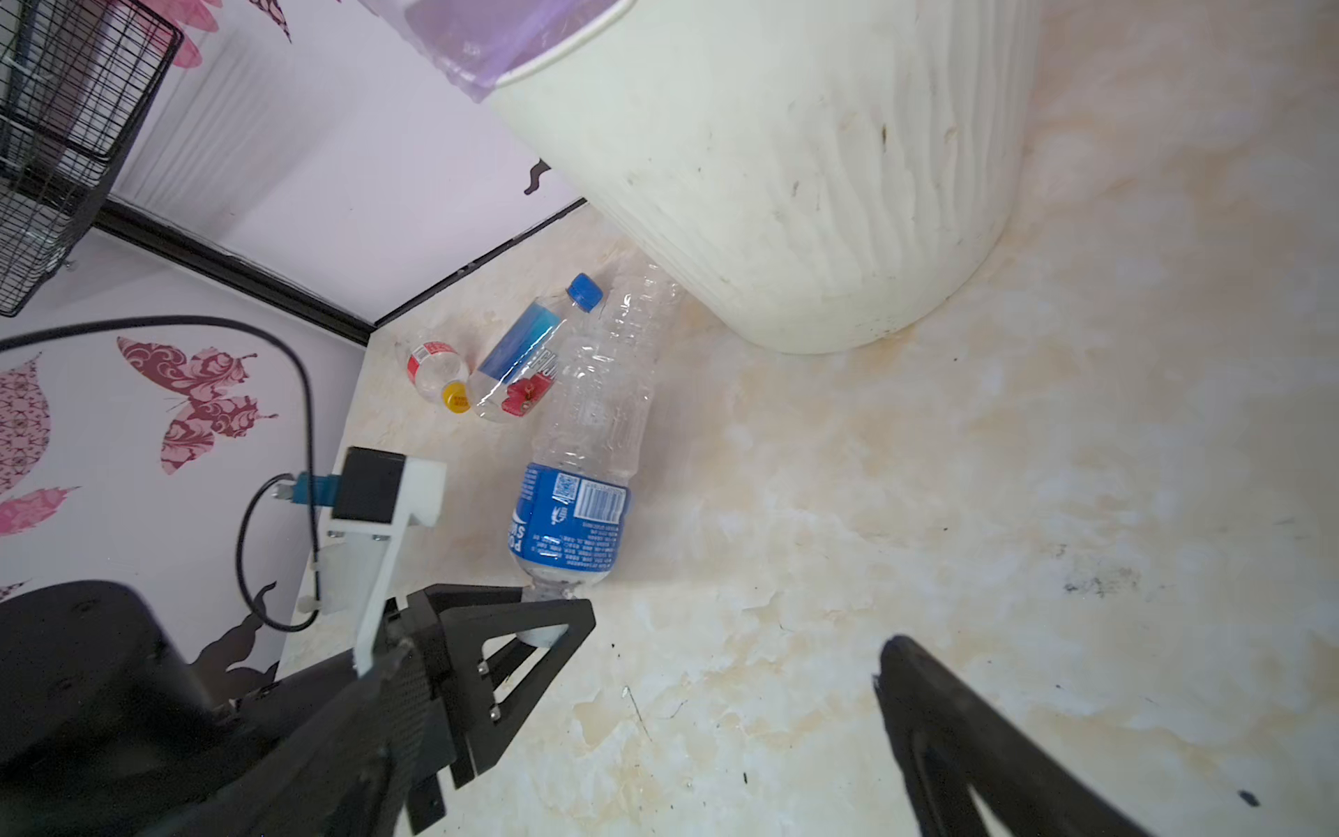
**Please work out how wide the blue label at (569, 513) is.**
59 millimetres

**Is the yellow cap at (453, 396) nearer to the camera than the blue label at (569, 513), or the other way round?**
the blue label

**Camera-to-blue-capped bottle at (509, 385) range?**
461 millimetres

